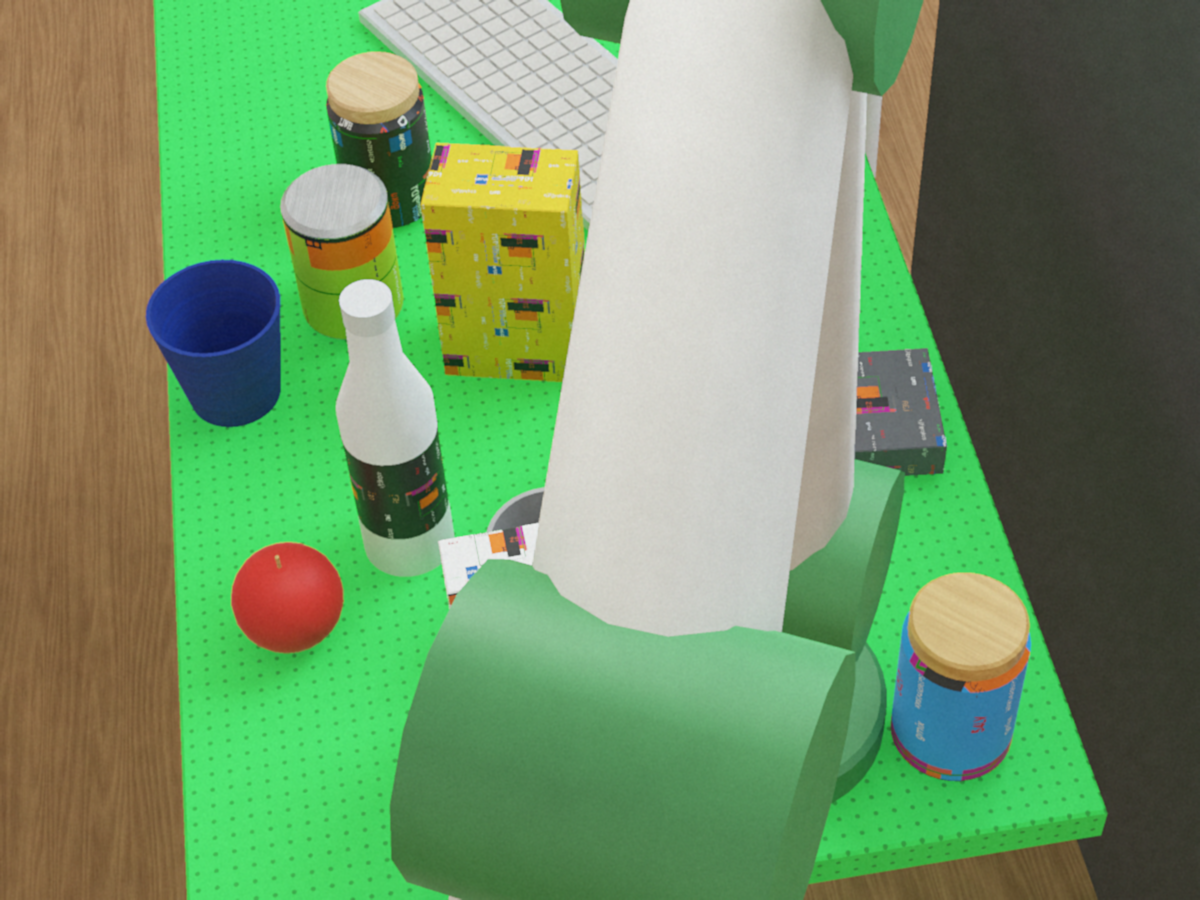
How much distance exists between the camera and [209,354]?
1.376 meters

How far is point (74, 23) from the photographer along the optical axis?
2.762 metres

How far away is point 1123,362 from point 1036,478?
29.9cm

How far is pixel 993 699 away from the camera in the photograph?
3.858 ft

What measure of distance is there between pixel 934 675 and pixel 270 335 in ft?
1.677

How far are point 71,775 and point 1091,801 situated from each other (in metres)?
1.125

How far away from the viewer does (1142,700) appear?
1.671 meters

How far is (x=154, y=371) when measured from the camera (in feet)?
7.715

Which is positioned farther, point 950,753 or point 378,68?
point 378,68

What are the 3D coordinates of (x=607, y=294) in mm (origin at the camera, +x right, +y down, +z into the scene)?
(2, -51, 681)

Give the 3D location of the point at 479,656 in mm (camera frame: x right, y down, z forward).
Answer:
(-36, 62, 625)

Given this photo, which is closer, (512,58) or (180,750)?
(512,58)

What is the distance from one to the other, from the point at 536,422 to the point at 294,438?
169mm

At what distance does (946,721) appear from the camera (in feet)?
3.914

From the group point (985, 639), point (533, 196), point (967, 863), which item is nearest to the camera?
point (985, 639)

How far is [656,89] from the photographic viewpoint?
27.60 inches

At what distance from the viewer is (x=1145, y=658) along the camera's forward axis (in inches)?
64.87
